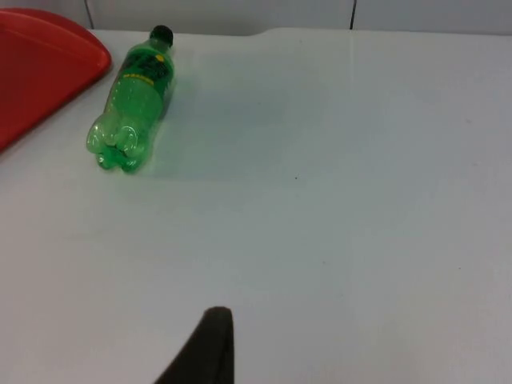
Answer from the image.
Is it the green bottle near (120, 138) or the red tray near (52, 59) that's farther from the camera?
red tray
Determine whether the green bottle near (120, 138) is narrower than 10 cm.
Yes.
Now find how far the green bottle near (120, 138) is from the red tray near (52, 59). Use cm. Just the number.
24.9
